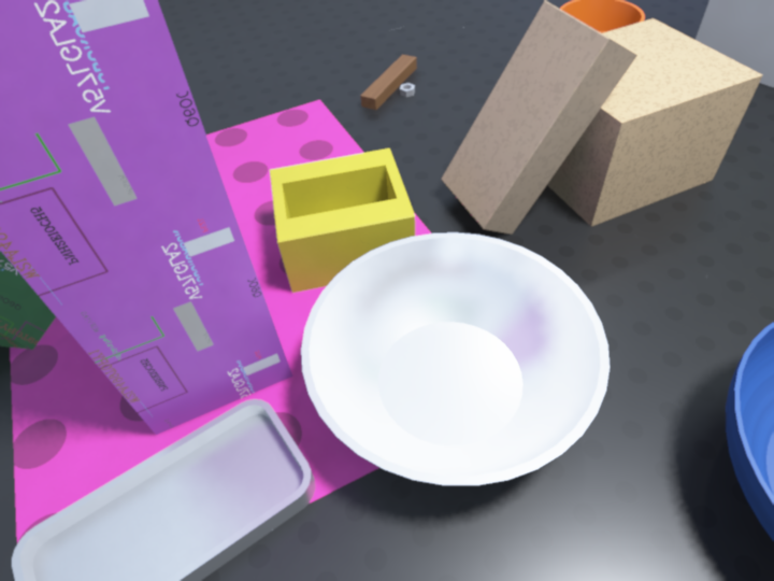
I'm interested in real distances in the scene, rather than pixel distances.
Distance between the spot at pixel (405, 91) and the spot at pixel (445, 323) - 0.209 m
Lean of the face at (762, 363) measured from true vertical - 31°
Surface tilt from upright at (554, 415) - 38°
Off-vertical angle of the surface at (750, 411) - 48°
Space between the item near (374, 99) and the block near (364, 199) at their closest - 0.100 m
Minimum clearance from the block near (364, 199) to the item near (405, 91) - 0.114 m
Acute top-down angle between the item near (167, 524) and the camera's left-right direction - 35°
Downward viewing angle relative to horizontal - 49°
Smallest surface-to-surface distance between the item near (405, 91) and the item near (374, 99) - 0.005 m
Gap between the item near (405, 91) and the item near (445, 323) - 0.183 m
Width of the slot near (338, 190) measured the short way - 0.028 m
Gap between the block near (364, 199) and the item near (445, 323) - 0.012 m
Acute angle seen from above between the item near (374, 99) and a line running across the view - 62°
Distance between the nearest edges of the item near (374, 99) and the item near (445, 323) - 0.171 m
